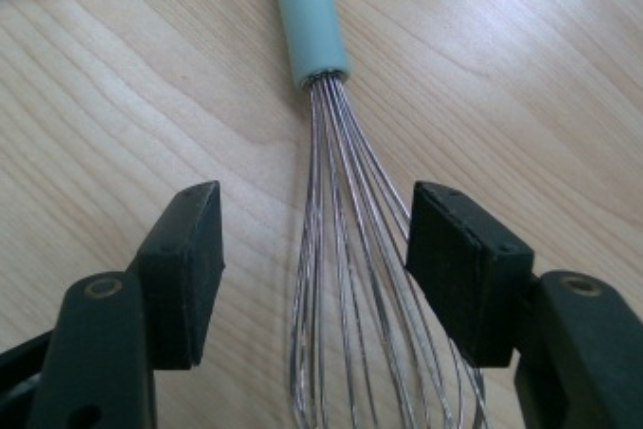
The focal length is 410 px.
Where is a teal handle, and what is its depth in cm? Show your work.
Pixel: (310, 25)
Edge pixels: (286, 31), (338, 20)
Size in pixels = sqrt((338 - 286)**2 + (31 - 20)**2) = 53 px
True size ~ 2.1 cm
Depth = focal length * true size / size in pixels = 410 * 2.1 / 53 = 16.2 cm
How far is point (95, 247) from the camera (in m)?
0.14
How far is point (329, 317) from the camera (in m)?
0.16
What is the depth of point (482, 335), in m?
0.08
